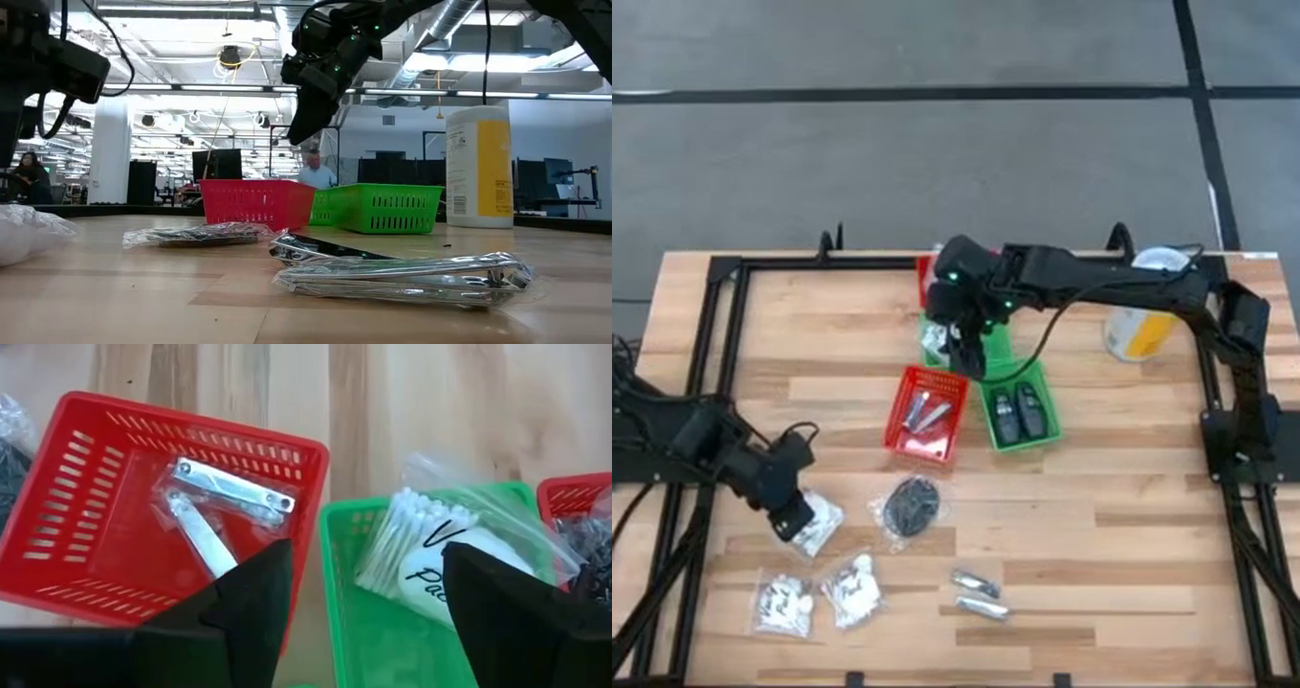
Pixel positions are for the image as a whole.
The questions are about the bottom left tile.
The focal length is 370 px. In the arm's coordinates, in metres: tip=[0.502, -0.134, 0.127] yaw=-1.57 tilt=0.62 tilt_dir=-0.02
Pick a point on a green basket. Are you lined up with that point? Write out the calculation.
Green basket: at (350, 539)
Going straight down, the gripper lands at: (347, 572)
Offset right in the picture ≈ 0.001 m
Offset up in the picture ≈ 0.018 m
Picture right, in the arm's axes = (cos(yaw), sin(yaw)) = (cos(-1.57), sin(-1.57)) = (0.001, -1.000)
Picture up, in the arm's axes = (-sin(yaw), cos(yaw)) = (1.000, 0.001)
Move = offset right × picture right + offset up × picture up = 0.001 × (0.001, -1.000) + 0.018 × (1.000, 0.001) = (0.018, -0.001) m
Target = tip + move = (0.502, -0.134) + (0.018, -0.001) = (0.520, -0.135) m
Length of the move = √(0.018² + (-0.001)²) = 0.018 m
Lined up (within 0.02 m)? 0.018 < 0.02, so yes
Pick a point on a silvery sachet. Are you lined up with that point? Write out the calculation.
Silvery sachet: at (225, 488)
Going straight down, the gripper lands at: (347, 572)
Offset right in the picture ≈ -0.078 m
Offset up in the picture ≈ 0.052 m
Picture right, in the arm's axes = (cos(yaw), sin(yaw)) = (cos(-1.57), sin(-1.57)) = (0.001, -1.000)
Picture up, in the arm's axes = (-sin(yaw), cos(yaw)) = (1.000, 0.001)
Move = offset right × picture right + offset up × picture up = -0.078 × (0.001, -1.000) + 0.052 × (1.000, 0.001) = (0.052, 0.078) m
Target = tip + move = (0.502, -0.134) + (0.052, 0.078) = (0.554, -0.056) m
Length of the move = √(0.052² + 0.078²) = 0.094 m
Lined up (within 0.02 m)? 0.094 ≥ 0.02, so no
